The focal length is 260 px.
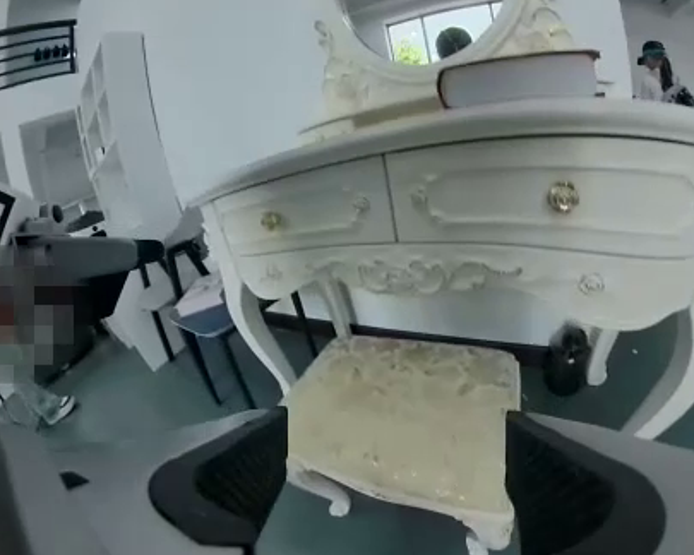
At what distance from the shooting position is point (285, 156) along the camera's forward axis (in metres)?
0.353

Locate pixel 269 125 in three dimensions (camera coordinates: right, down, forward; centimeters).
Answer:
(-28.8, -54.0, 85.5)

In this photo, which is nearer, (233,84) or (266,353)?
(266,353)

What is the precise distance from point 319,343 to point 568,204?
3.522 ft

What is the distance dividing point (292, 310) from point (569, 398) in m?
1.201

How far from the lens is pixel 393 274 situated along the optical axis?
36.6cm

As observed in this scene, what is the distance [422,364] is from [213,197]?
0.489m

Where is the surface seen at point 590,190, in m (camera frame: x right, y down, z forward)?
(0.234, -0.089, 0.179)

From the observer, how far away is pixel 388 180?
12.59 inches

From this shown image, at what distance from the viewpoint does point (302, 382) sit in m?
0.416

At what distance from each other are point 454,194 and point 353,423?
1.047 feet

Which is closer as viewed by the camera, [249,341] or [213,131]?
[249,341]

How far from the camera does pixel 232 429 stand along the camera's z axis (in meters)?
0.067

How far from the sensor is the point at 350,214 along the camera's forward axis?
0.368 meters

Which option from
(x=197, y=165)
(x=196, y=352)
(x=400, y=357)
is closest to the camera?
(x=400, y=357)

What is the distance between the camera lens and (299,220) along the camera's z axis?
0.412 m

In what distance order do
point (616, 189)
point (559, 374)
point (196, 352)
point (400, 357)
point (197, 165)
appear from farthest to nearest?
point (197, 165) > point (196, 352) > point (559, 374) > point (400, 357) > point (616, 189)

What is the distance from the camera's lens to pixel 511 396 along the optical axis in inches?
11.32

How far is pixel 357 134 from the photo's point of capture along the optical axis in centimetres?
29.1

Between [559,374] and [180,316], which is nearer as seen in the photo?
[559,374]

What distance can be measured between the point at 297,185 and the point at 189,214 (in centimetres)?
115.8

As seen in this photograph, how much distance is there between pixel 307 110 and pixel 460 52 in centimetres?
48.3

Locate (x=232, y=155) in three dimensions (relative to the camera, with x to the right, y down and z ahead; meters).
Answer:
(-0.495, -0.514, 1.020)
